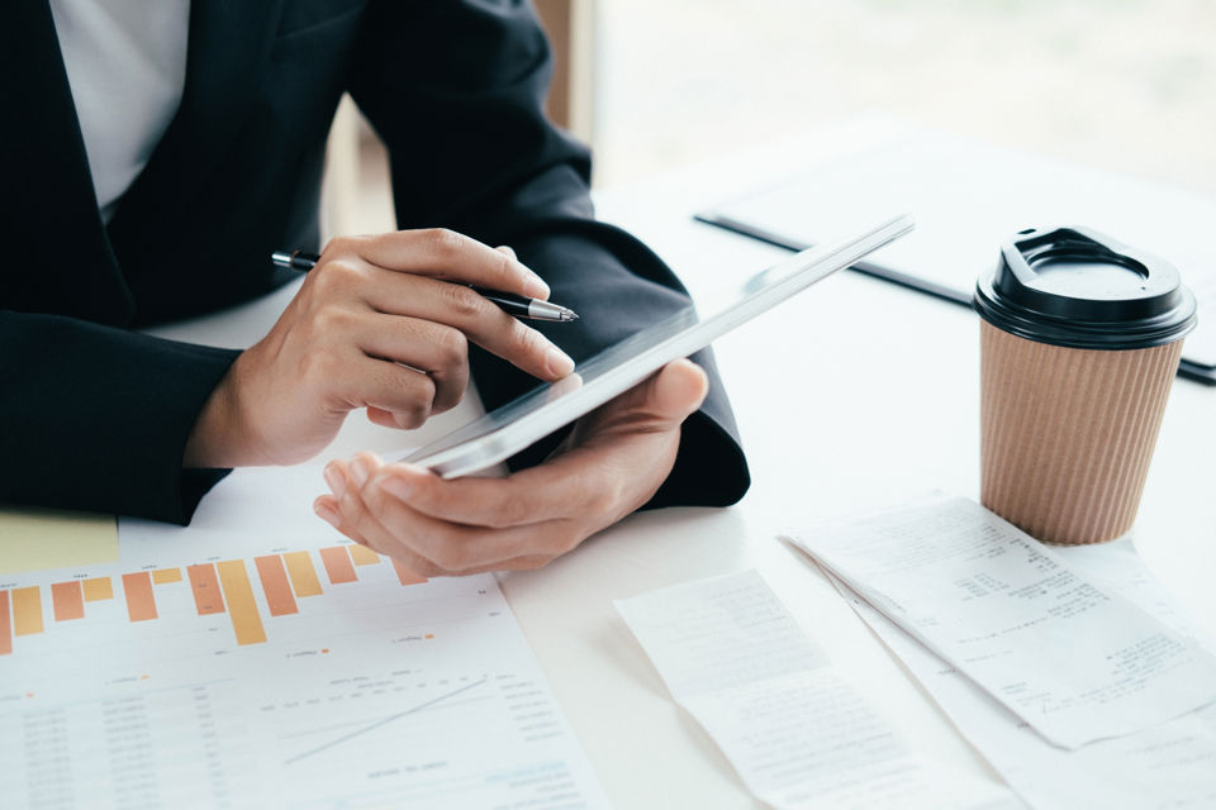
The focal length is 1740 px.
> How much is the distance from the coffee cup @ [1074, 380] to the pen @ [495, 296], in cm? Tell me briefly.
Roughly 23.3 cm.
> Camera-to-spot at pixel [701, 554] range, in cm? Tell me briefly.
Estimated at 70.6 cm.
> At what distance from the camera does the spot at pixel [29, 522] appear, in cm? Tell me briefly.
Estimated at 71.0 cm.
